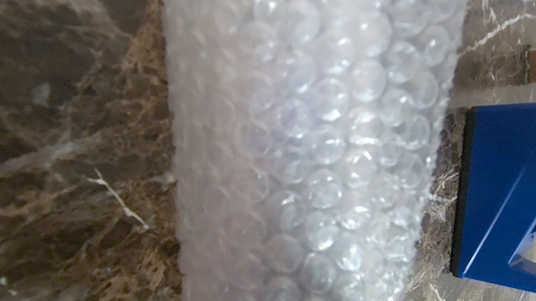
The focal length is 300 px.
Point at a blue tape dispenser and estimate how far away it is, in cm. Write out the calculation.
Position in the image: (506, 190)
Opposite edges: (499, 284), (524, 103)
Size in pixels = √((524 - 499)² + (284 - 103)²) = 183 px
Physical size ≈ 14.6 cm
Distance from the camera = focal length × physical size / size in pixels = 300 × 14.6 / 183 = 23.9 cm
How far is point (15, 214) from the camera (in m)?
0.08
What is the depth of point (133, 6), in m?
0.10
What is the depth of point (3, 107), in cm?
8.0
